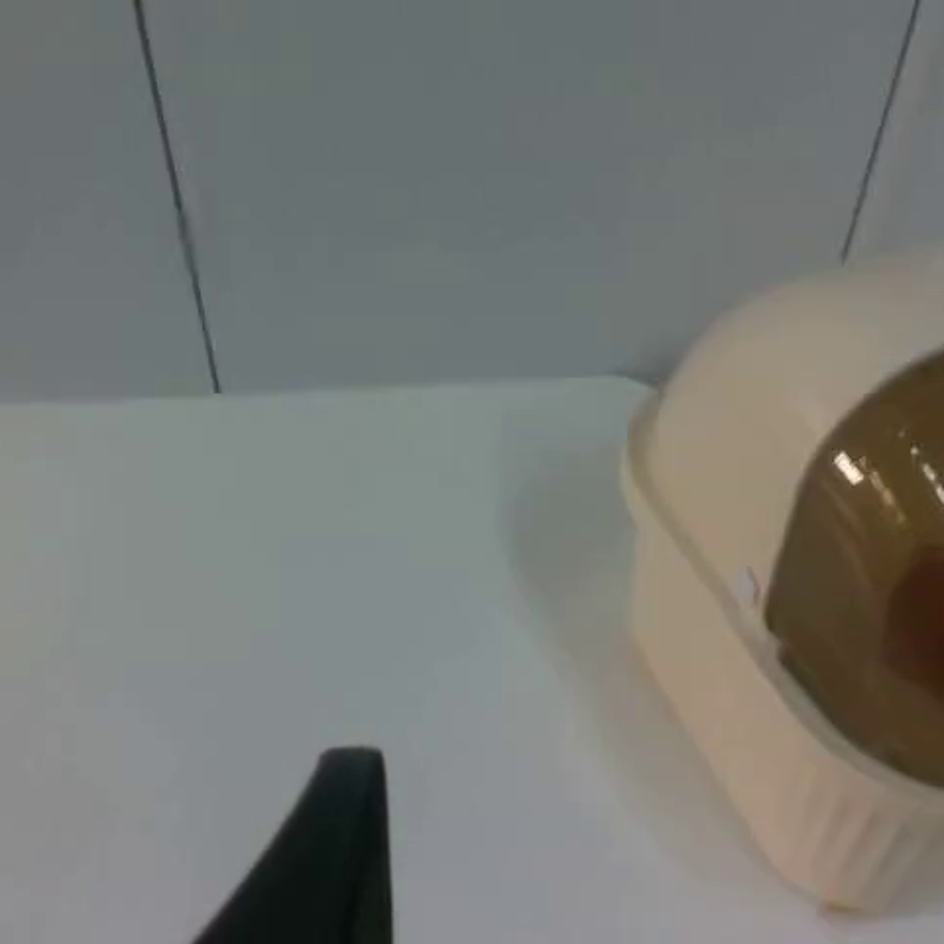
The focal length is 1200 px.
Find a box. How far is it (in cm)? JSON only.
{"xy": [720, 691], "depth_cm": 54.4}
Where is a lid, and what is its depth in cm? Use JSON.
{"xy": [939, 571], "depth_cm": 43.8}
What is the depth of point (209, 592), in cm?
67.8
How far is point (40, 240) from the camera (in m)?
0.70
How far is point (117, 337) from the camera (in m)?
0.76
